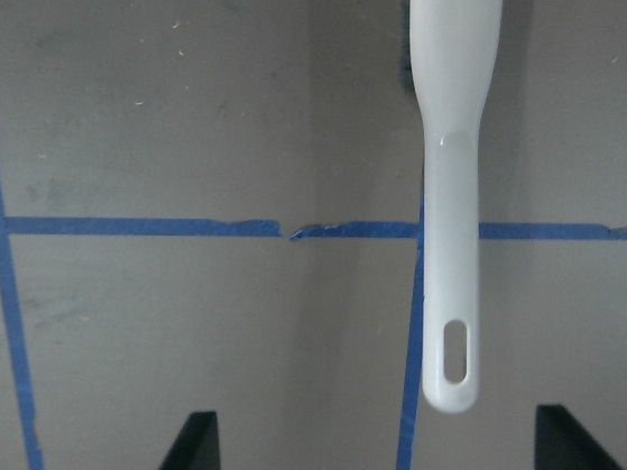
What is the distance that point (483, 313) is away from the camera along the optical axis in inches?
12.30

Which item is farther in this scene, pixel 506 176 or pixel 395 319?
pixel 395 319

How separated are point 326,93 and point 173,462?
0.201 metres

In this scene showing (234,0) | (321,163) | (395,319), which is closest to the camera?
(234,0)

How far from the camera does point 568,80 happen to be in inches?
10.58

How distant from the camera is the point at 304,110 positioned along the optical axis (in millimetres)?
273

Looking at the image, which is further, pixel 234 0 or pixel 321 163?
pixel 321 163

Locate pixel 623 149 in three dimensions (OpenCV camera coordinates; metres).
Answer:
(0.171, -0.047, 0.281)

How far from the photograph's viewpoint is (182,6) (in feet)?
0.843

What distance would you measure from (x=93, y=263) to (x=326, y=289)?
13.3 centimetres

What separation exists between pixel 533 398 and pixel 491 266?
10.0cm

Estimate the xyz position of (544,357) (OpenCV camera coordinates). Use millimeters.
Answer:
(145, 77, 322)

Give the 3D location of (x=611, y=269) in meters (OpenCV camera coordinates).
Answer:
(0.178, 0.021, 0.304)

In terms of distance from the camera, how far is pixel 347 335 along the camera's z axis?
1.035 ft

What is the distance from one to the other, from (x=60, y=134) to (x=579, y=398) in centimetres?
34.8

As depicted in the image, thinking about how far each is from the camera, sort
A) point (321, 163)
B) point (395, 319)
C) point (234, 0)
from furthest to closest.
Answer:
point (395, 319) → point (321, 163) → point (234, 0)

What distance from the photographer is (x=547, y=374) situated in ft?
1.069

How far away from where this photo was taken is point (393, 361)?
12.67 inches

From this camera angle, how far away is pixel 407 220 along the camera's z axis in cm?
29.3

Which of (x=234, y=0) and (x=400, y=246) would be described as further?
(x=400, y=246)

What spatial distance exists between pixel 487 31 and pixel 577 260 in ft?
0.515

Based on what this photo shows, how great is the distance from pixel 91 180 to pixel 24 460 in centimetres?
19.4

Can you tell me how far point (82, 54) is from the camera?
26.4 cm
